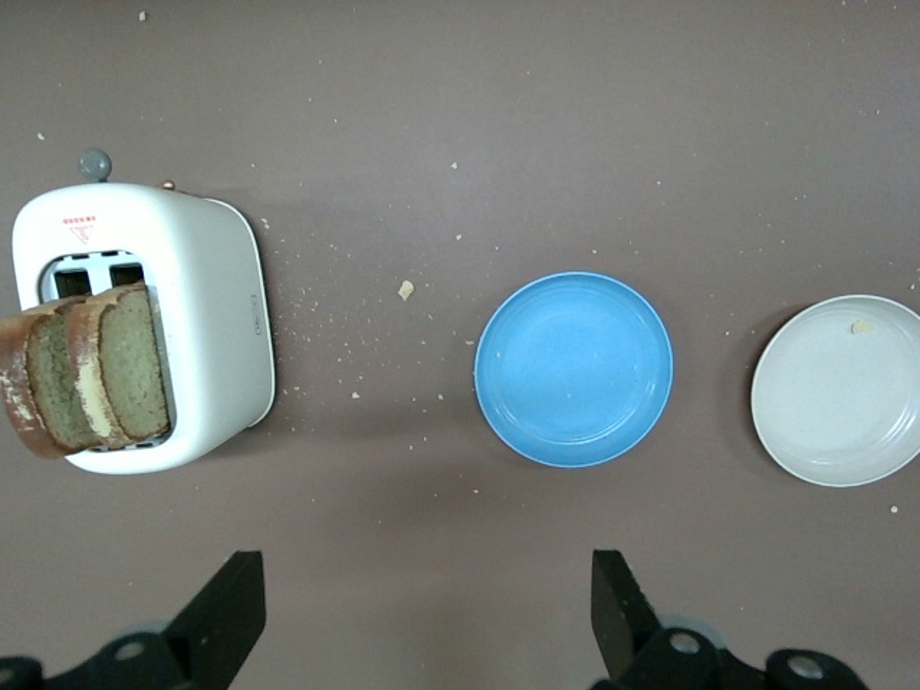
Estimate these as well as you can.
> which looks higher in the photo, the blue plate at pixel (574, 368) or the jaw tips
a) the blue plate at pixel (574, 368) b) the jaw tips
a
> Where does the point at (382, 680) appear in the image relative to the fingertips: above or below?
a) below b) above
a
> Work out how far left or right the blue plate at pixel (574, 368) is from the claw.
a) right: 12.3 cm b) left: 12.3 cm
a
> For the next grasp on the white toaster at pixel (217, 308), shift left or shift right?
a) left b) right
a
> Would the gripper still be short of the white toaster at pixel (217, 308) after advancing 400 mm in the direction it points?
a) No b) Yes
a
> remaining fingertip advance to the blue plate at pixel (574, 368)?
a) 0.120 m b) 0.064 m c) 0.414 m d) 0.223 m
c
